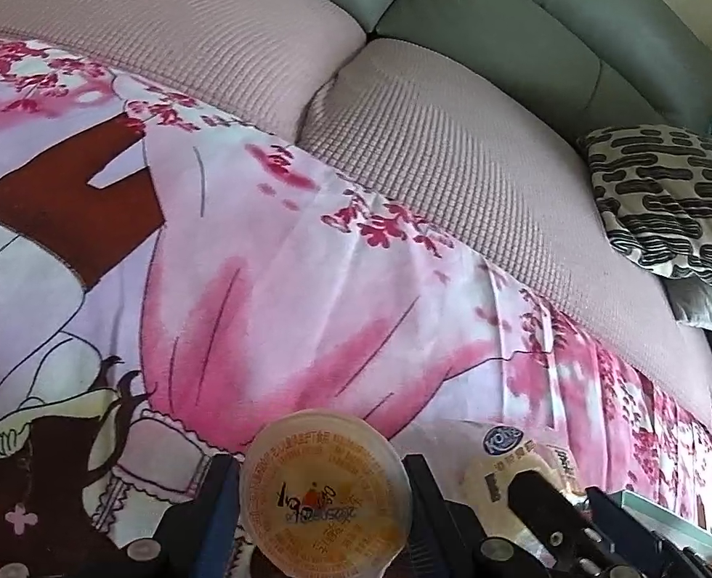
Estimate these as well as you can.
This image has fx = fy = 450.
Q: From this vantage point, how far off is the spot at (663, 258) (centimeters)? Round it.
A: Approx. 48 centimeters.
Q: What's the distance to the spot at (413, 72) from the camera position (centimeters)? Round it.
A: Approx. 56 centimeters.
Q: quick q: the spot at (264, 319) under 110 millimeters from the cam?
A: Nope.
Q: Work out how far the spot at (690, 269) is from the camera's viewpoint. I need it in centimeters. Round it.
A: Approx. 47 centimeters.
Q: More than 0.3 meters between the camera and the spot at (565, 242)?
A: Yep.
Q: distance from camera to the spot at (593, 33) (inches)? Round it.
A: Approx. 28 inches.
